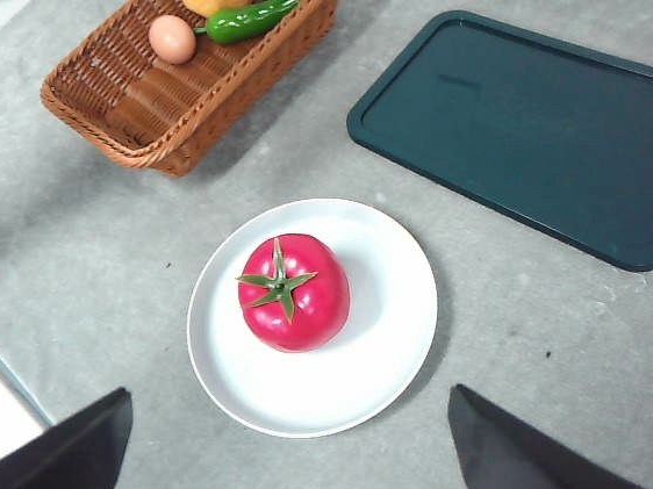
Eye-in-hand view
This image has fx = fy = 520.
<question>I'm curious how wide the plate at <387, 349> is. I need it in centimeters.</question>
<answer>18.4 centimeters</answer>
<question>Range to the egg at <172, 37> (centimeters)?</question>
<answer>52.0 centimeters</answer>
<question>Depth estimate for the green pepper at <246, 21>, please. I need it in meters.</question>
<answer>0.508 meters</answer>
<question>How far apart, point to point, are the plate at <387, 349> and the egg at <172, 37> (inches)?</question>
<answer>14.8 inches</answer>
